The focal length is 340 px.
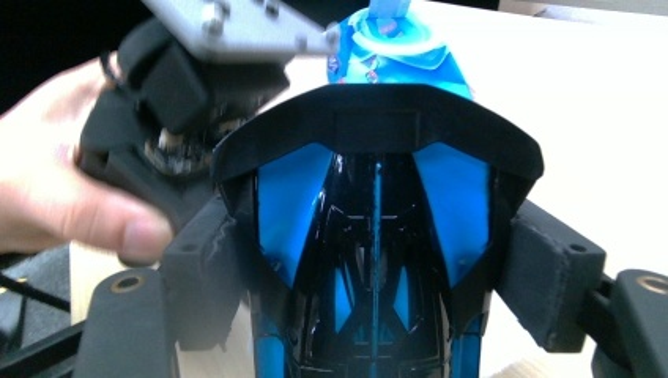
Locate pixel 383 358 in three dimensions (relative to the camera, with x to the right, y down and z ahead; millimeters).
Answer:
(12, 40, 80)

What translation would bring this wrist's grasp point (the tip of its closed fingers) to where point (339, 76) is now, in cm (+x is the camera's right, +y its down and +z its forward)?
(-0.2, -13.0, 26.5)

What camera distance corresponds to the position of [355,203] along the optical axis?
74 millimetres

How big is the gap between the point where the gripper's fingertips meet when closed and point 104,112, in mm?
95

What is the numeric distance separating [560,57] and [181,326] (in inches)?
17.23

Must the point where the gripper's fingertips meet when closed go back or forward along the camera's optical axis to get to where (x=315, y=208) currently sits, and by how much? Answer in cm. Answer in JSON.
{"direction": "back", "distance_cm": 3.9}

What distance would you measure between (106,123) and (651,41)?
0.48 m

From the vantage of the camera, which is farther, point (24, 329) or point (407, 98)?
point (24, 329)

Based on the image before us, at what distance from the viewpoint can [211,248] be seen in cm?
6.8

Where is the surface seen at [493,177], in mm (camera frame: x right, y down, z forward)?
(34, -2, 72)

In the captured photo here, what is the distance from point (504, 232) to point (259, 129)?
2.27 inches

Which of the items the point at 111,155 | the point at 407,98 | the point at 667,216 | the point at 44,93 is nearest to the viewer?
the point at 407,98

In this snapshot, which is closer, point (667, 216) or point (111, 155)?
point (111, 155)

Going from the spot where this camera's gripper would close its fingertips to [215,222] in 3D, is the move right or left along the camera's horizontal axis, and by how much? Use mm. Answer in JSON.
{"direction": "left", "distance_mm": 34}

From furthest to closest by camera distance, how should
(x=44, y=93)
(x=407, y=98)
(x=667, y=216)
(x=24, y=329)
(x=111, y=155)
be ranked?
(x=24, y=329) → (x=667, y=216) → (x=44, y=93) → (x=111, y=155) → (x=407, y=98)

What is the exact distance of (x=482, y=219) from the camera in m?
0.07

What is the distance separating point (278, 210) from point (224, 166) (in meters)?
0.01

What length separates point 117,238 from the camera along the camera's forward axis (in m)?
0.11

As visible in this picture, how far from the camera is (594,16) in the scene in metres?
1.59

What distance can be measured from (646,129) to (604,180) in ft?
0.23

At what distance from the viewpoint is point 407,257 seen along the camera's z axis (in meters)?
0.08

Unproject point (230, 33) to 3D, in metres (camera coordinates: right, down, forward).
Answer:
(-0.027, -0.041, 0.091)

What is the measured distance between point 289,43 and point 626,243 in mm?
229

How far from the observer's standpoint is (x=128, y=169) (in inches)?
4.35

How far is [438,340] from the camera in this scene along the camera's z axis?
79 mm

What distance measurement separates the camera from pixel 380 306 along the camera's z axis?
7.8cm
